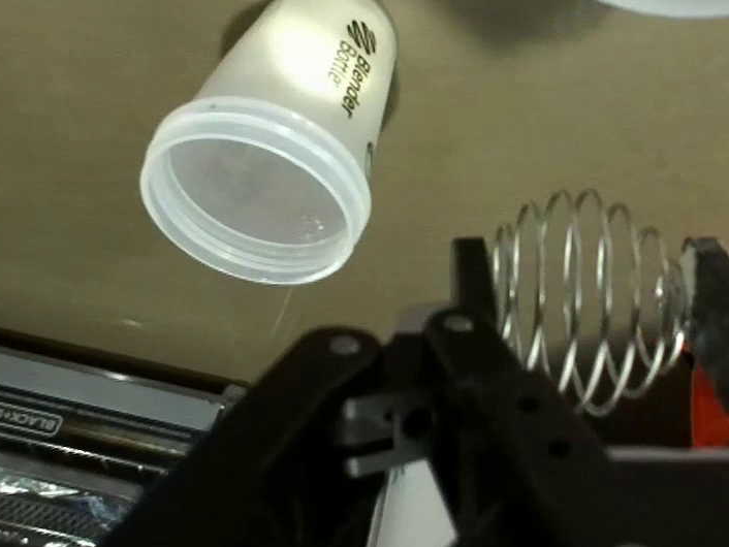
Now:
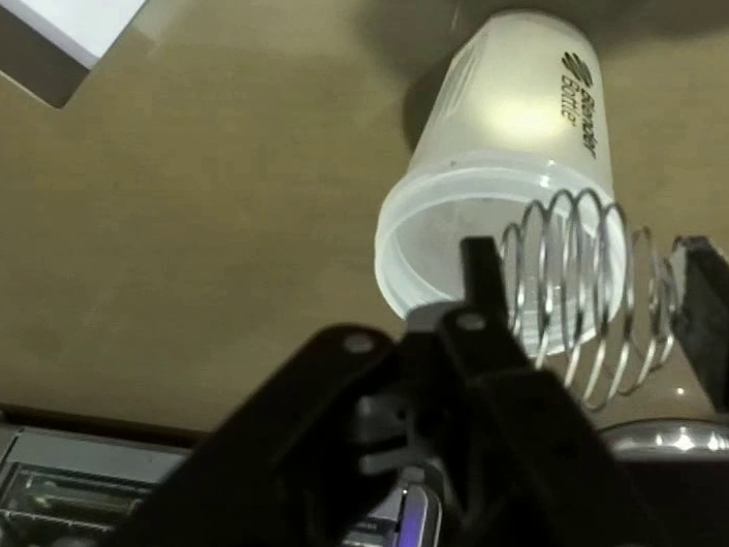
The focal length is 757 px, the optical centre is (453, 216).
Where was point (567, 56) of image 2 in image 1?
[354, 24]
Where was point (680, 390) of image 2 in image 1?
hidden
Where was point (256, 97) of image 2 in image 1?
[83, 19]
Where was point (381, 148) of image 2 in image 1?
[203, 83]
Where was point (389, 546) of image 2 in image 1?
hidden
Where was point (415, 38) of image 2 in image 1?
out of view
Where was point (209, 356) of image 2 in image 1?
[38, 262]
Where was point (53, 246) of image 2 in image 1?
out of view
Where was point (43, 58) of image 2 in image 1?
out of view
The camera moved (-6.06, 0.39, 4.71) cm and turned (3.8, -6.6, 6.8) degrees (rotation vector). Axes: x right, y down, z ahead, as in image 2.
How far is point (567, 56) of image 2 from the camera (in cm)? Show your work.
Match in image 1: (354, 24)
Lens distortion: small
Corrected for the turn = (354, 24) rotated by (-3.8, 6.6, -6.8) degrees = (424, 86)
Parallax in x = 424 − 567 = -143 px
Pixels from centre = 424 − 453 = -29 px
Depth = (focal length × move right − pixels from centre × move ahead) / parallax = (757 × (-6.06) − (-29) × 4.71) / (-143) = (-4587.42 − (-136.59)) / (-143) = -4450.83 / (-143) = 31.1 cm
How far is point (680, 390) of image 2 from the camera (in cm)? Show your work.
Match in image 1: hidden, so can't triangulate
Depth by eye ≈ 51.4 cm
